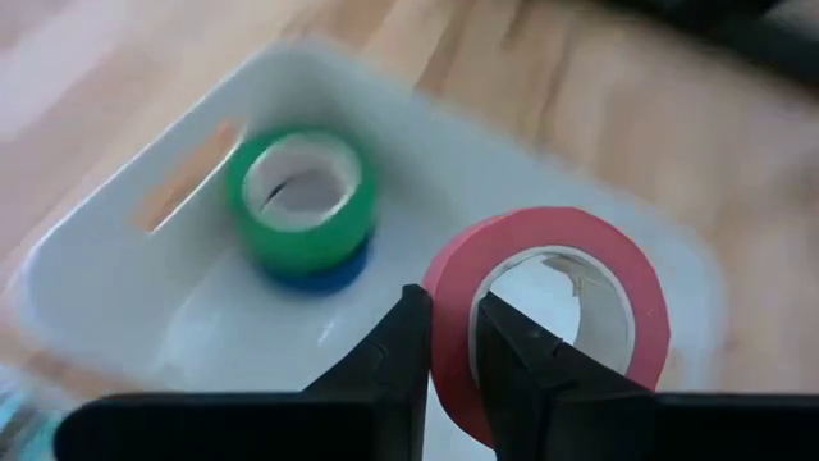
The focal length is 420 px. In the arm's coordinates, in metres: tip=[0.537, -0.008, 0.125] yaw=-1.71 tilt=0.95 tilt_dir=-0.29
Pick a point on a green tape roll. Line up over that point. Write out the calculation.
Green tape roll: pixel (300, 238)
Going straight down, the gripper lands at: (451, 307)
Gap right in the picture ≈ -0.048 m
Gap up in the picture ≈ 0.052 m
Picture right, in the arm's axes = (cos(yaw), sin(yaw)) = (cos(-1.71), sin(-1.71)) = (-0.139, -0.990)
Picture up, in the arm's axes = (-sin(yaw), cos(yaw)) = (0.990, -0.139)
Move = gap right × picture right + gap up × picture up = -0.048 × (-0.139, -0.990) + 0.052 × (0.990, -0.139) = (0.058, 0.040) m
Target = tip + move = (0.537, -0.008) + (0.058, 0.040) = (0.595, 0.032) m
Distance to move = √(0.058² + 0.040²) = 0.070 m
Lined up already (within 0.02 m)? 0.070 ≥ 0.02, so no
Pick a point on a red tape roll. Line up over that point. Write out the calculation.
Red tape roll: pixel (541, 226)
Going straight down, the gripper lands at: (451, 307)
Gap right in the picture ≈ 0.019 m
Gap up in the picture ≈ 0.016 m
Picture right, in the arm's axes = (cos(yaw), sin(yaw)) = (cos(-1.71), sin(-1.71)) = (-0.139, -0.990)
Picture up, in the arm's axes = (-sin(yaw), cos(yaw)) = (0.990, -0.139)
Move = gap right × picture right + gap up × picture up = 0.019 × (-0.139, -0.990) + 0.016 × (0.990, -0.139) = (0.013, -0.021) m
Target = tip + move = (0.537, -0.008) + (0.013, -0.021) = (0.550, -0.029) m
Distance to move = √(0.013² + (-0.021)²) = 0.025 m
Lined up already (within 0.02 m)? 0.025 ≥ 0.02, so no
